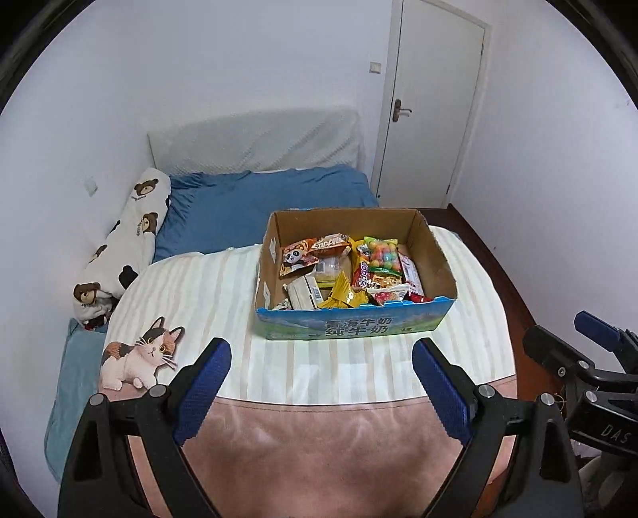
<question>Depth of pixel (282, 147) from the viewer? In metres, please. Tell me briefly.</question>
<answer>The range from the camera to pixel (282, 147) is 1.522 m.</answer>
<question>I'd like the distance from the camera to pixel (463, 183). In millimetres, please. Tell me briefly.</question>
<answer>The camera is separated from pixel (463, 183) by 1937 mm.</answer>
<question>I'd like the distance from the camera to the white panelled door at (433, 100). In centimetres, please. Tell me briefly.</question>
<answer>From the viewpoint of this photo, the white panelled door at (433, 100) is 142.0 cm away.</answer>
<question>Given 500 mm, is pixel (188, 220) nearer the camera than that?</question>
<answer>no</answer>
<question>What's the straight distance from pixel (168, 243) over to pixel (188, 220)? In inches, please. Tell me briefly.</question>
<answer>The real-world distance between pixel (168, 243) and pixel (188, 220) is approximately 7.6 in.</answer>
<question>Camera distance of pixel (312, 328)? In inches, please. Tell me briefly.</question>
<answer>The distance between the lens and pixel (312, 328) is 15.5 in.</answer>
